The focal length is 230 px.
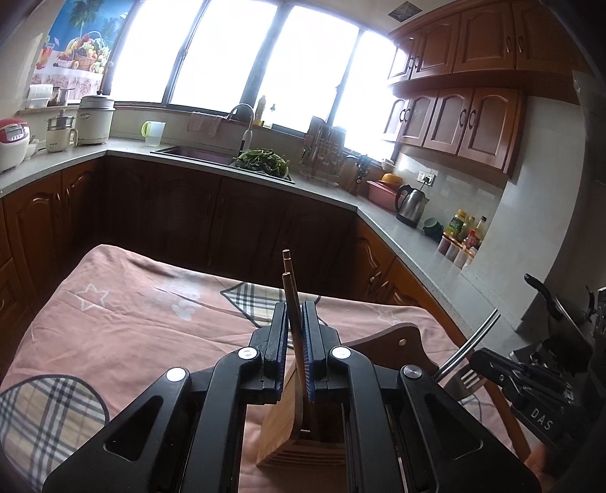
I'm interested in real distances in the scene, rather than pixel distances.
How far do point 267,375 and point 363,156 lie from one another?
5.346ft

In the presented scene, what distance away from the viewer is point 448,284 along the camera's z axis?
62.6 centimetres

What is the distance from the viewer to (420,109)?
1119mm

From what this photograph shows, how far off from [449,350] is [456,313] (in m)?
0.13

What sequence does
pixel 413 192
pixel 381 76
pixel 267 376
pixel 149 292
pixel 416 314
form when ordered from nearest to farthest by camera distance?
1. pixel 267 376
2. pixel 149 292
3. pixel 416 314
4. pixel 413 192
5. pixel 381 76

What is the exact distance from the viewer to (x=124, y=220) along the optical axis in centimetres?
108.4

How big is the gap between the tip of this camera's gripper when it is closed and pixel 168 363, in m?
0.21

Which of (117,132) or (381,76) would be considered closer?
(117,132)

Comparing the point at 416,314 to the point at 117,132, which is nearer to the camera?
the point at 416,314

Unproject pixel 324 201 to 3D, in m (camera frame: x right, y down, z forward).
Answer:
(0.169, -0.243, 1.171)

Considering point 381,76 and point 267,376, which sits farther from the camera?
point 381,76

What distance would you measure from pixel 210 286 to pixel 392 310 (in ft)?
1.32

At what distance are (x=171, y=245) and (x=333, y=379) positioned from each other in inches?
52.20

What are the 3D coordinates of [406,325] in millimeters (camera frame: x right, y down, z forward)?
(85, 57, 152)

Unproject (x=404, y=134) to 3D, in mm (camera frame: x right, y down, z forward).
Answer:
(746, -756, 1285)

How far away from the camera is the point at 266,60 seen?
1365 millimetres

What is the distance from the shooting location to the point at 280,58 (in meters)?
1.39

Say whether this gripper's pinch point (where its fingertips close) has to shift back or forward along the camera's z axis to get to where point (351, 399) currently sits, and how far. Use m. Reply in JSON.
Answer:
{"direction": "back", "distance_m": 0.076}

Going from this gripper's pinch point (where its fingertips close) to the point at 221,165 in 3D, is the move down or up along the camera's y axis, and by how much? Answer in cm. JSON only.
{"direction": "up", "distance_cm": 44.8}

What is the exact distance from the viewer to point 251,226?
1206mm

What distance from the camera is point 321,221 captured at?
48.05 inches

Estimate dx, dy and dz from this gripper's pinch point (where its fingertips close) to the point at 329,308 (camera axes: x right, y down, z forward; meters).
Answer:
(0.075, 0.082, 0.312)

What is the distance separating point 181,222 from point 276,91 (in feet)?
4.00

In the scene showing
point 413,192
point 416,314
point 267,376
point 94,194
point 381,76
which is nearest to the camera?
point 267,376

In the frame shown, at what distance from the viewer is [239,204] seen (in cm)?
114.2

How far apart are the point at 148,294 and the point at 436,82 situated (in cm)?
156.0

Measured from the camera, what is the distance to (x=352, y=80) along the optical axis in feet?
4.96
